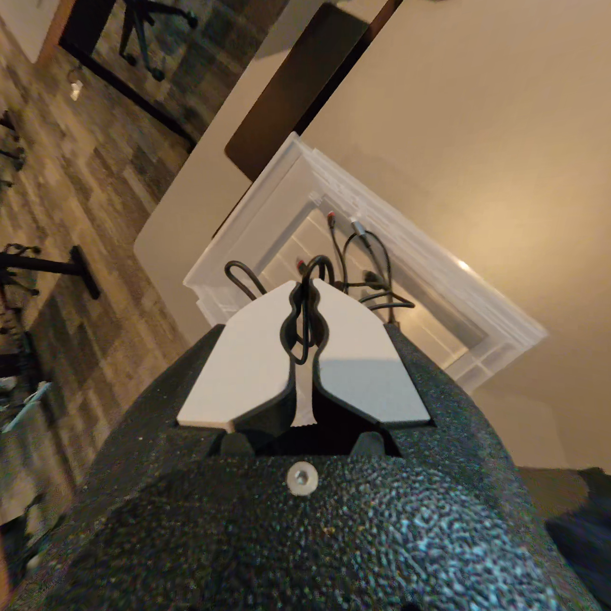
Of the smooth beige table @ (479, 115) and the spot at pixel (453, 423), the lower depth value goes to the spot at pixel (453, 423).
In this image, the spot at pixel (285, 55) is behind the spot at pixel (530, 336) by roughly 21.0 cm.
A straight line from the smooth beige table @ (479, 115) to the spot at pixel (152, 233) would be 54.5 cm long.
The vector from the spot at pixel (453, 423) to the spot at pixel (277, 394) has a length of 4.4 cm.
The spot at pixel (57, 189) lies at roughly 231.6 cm from the camera.
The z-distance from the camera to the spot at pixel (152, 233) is 50.6 cm.
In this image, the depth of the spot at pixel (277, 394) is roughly 6.9 cm.
